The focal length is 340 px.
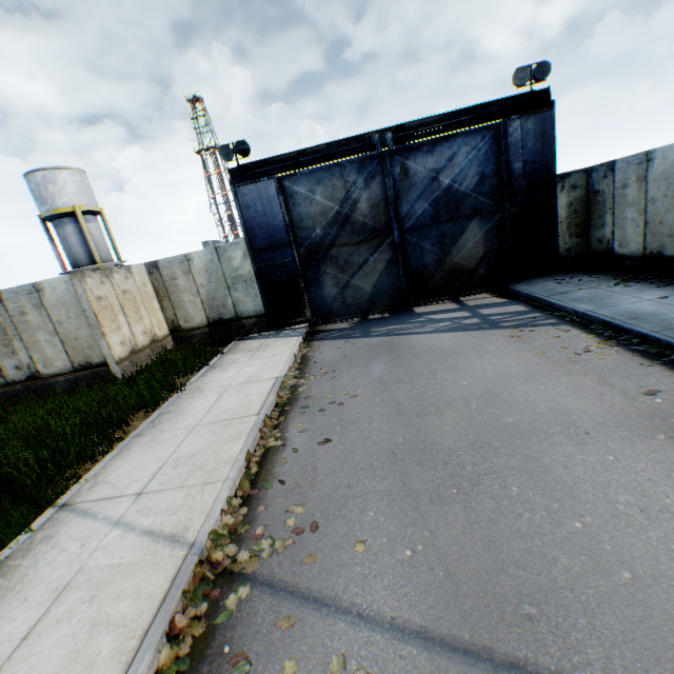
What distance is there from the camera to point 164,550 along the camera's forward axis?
3.93 meters

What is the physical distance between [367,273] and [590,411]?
901 cm

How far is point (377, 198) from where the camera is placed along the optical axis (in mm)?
12109

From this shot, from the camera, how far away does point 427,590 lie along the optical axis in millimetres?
3086

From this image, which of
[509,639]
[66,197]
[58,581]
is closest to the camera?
[509,639]

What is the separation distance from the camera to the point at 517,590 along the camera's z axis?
115 inches

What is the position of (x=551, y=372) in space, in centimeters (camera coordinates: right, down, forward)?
(399, 66, 628)

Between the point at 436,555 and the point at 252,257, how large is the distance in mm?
11535

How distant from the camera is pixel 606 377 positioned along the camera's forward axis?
18.8 ft

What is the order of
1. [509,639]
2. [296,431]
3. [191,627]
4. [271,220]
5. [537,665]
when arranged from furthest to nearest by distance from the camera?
[271,220], [296,431], [191,627], [509,639], [537,665]

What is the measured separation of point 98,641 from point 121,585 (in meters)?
0.56

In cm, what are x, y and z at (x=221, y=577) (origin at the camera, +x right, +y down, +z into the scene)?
(-125, 261, 366)

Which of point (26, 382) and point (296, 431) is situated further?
point (26, 382)

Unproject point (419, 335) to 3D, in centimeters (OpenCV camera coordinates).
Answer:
(241, -5, 983)

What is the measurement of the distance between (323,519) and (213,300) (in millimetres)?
11011

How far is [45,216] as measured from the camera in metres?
26.5

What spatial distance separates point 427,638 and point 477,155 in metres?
13.0

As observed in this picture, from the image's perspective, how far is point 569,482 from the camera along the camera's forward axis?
387 centimetres

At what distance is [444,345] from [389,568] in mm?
6102

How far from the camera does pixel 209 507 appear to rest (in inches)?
176

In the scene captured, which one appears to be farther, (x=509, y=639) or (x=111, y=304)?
(x=111, y=304)

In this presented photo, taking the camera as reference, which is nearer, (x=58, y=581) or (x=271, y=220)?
(x=58, y=581)

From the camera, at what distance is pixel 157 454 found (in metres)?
6.09
